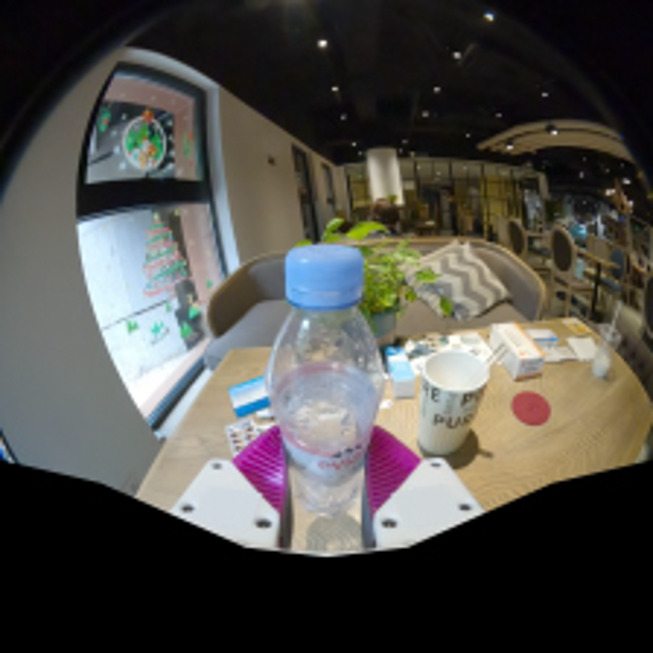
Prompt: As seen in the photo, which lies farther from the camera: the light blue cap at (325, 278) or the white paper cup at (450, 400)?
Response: The farther one is the white paper cup.

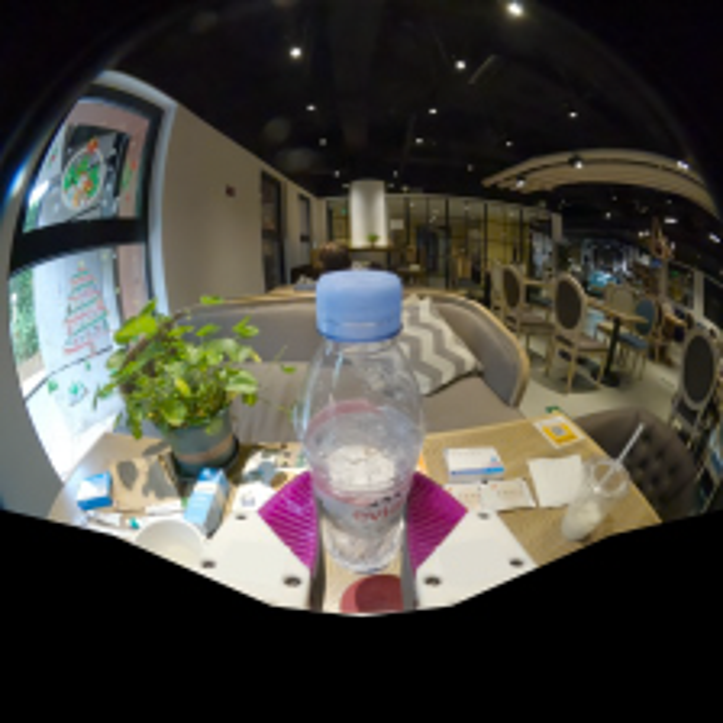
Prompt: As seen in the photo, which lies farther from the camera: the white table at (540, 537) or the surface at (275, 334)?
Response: The farther one is the surface at (275, 334).

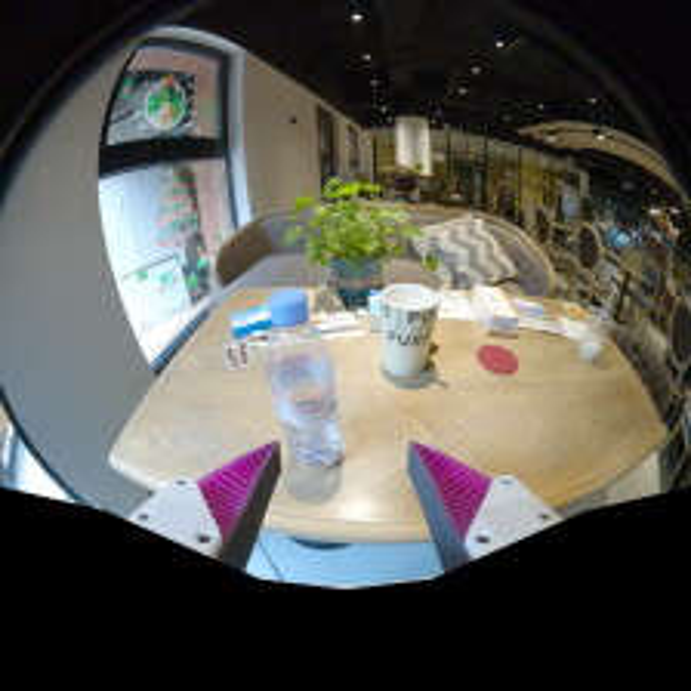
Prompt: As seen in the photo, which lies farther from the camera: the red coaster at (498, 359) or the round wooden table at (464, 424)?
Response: The farther one is the red coaster.

